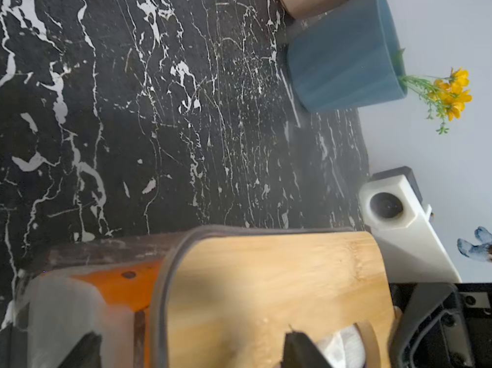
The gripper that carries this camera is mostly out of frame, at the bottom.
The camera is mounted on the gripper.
[INFO] tip-to-blue pot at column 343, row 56 offset: Right by 17.4 cm, up by 2.0 cm, forward by 34.2 cm.
